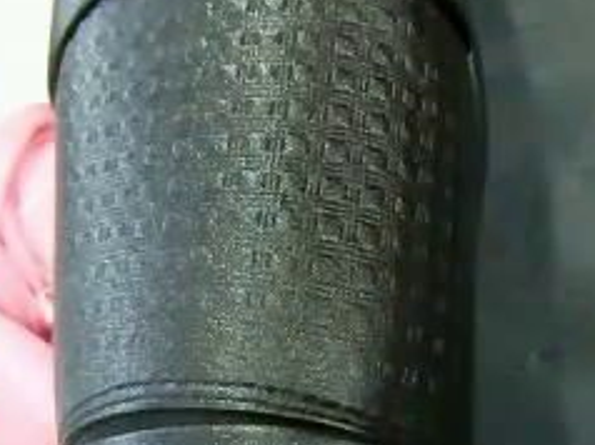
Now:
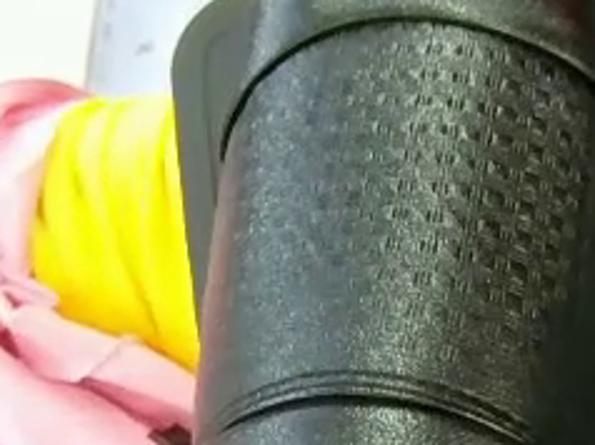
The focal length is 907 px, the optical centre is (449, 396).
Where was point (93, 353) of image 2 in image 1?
hidden
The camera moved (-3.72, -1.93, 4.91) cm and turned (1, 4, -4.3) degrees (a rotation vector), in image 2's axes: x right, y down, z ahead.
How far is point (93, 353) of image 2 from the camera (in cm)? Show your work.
Same point in image 1: hidden, so can't triangulate
Depth by eye ≈ 56.9 cm
